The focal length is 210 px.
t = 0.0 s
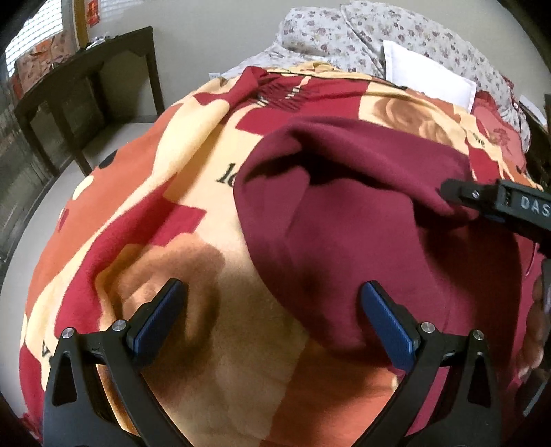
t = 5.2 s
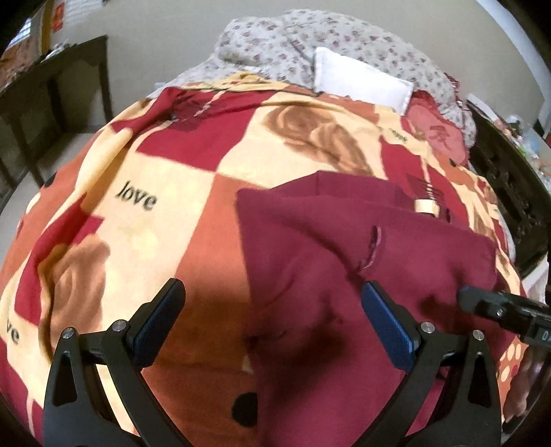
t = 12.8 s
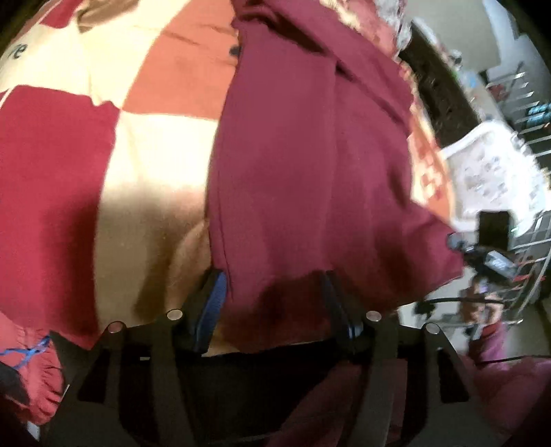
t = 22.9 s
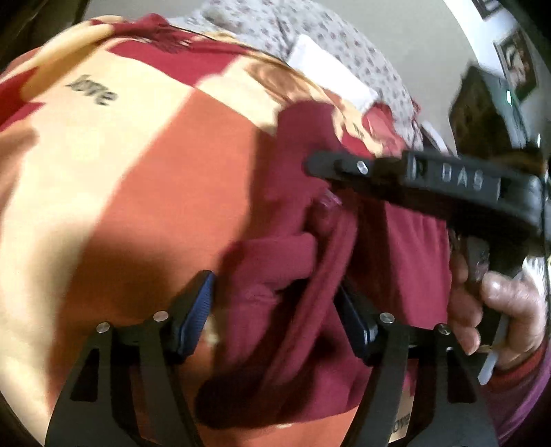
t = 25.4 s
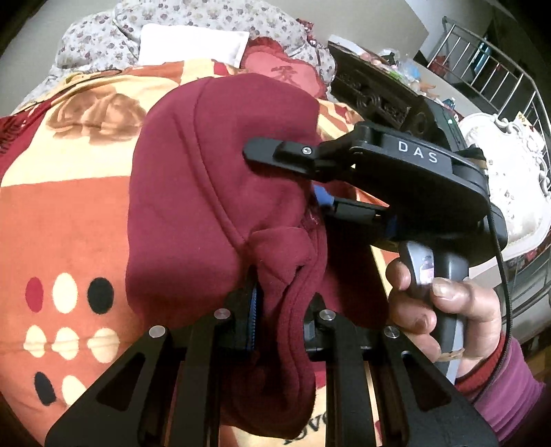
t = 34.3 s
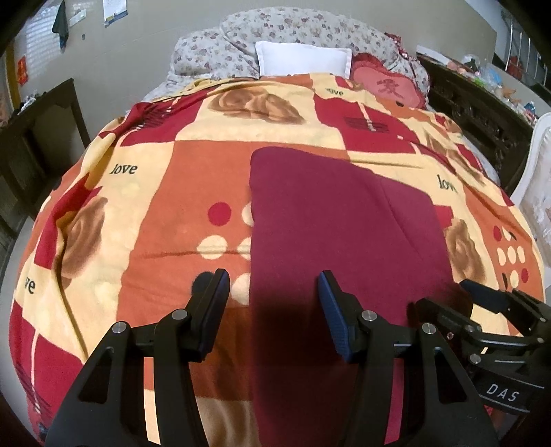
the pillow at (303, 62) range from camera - 0.65 metres
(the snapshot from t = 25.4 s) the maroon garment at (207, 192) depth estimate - 0.14 metres
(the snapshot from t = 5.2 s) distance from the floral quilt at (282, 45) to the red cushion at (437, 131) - 0.71 metres
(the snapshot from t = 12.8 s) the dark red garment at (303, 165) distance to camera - 0.16 metres
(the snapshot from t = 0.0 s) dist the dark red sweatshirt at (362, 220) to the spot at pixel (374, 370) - 0.10 metres
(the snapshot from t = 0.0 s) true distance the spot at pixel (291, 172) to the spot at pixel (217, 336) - 0.11 metres
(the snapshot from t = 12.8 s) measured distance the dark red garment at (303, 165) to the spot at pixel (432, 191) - 0.49 metres
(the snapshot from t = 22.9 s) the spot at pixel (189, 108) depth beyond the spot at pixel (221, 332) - 0.04 metres
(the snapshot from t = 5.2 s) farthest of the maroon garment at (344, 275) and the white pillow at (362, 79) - The white pillow
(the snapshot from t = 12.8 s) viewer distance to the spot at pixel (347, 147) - 0.20 metres
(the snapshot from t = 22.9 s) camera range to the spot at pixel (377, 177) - 0.11 metres
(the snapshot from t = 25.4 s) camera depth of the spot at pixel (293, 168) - 0.12 metres
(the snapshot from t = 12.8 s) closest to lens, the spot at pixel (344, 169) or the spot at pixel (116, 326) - The spot at pixel (116, 326)
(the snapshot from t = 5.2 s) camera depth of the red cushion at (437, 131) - 0.61 metres
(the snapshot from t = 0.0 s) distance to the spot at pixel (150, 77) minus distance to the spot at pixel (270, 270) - 0.96 metres
